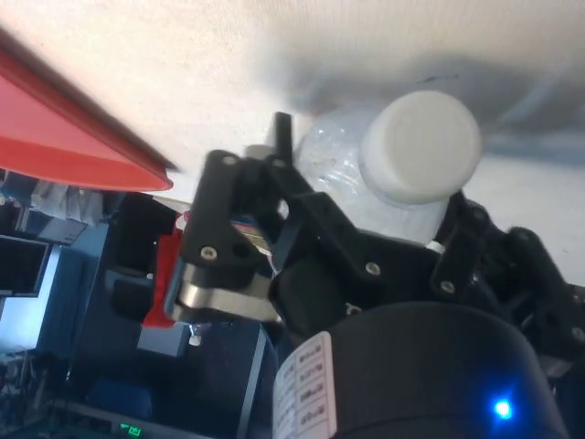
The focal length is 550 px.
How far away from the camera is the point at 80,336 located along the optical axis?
14.550ft

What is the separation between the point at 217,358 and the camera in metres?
4.414

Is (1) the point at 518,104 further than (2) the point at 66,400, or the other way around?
(2) the point at 66,400

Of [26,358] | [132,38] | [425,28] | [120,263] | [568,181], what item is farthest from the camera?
[26,358]

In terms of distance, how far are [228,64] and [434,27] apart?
0.293 ft

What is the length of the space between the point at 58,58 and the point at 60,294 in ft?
15.328

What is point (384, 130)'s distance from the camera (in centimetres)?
15.9

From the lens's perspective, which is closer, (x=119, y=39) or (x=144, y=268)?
(x=119, y=39)

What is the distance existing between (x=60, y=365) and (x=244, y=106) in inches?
180.95

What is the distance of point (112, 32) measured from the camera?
0.212 metres

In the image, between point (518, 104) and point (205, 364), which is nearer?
point (518, 104)

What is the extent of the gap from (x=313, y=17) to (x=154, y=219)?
2.220m

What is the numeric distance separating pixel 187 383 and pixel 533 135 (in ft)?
14.480

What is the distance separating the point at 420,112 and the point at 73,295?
477.8 centimetres

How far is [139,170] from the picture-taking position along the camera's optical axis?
499mm

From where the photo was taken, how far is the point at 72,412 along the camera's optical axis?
4113mm

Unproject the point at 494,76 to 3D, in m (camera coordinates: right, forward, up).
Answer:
(0.063, 0.176, 0.048)

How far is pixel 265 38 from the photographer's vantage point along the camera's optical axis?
18.7 centimetres

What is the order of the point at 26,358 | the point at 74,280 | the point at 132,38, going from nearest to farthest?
1. the point at 132,38
2. the point at 26,358
3. the point at 74,280

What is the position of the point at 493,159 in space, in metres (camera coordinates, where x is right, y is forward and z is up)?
(0.093, 0.262, 0.033)

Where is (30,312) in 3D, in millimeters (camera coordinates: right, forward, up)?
(-2068, 4400, -650)

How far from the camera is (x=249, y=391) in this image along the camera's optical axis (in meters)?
4.323

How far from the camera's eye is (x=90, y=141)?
444mm
